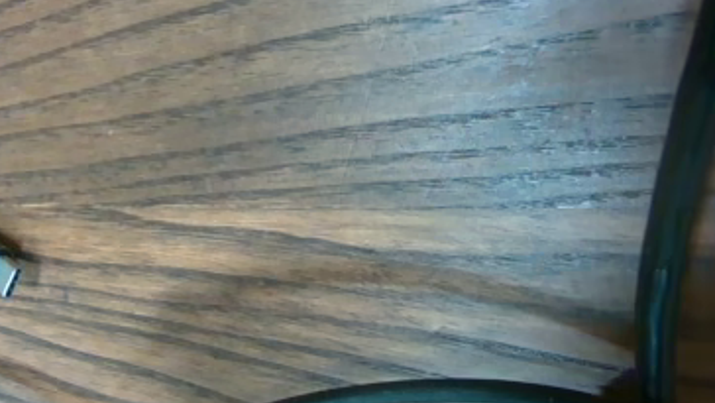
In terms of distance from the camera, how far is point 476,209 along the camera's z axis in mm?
102

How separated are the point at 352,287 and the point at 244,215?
0.081 ft

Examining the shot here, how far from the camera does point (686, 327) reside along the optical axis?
0.09 metres

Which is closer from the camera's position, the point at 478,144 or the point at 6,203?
the point at 478,144

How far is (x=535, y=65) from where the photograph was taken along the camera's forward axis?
0.311 feet

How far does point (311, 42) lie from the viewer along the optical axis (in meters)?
0.11

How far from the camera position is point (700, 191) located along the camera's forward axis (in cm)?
9.0

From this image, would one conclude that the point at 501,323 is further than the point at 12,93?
No

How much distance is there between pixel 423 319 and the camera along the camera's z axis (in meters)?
0.11

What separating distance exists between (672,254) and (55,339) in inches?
5.11

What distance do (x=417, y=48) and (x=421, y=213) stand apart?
0.085 ft

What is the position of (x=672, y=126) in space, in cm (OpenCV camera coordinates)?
(4.1, -1.0, 9.0)

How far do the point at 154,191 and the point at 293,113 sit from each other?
0.04 meters

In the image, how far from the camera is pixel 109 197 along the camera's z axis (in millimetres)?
131

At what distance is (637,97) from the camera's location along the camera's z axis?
0.09 metres

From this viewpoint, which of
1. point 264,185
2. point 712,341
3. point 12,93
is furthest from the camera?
point 12,93

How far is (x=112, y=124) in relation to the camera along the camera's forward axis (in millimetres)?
127

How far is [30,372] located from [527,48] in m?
0.14

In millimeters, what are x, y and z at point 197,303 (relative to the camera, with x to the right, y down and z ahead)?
(-33, 21, 127)

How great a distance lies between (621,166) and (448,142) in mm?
24

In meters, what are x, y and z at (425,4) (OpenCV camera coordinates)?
(0.010, -0.030, 0.099)

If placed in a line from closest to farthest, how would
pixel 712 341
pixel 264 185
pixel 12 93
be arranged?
pixel 712 341
pixel 264 185
pixel 12 93

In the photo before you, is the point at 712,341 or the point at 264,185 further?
the point at 264,185
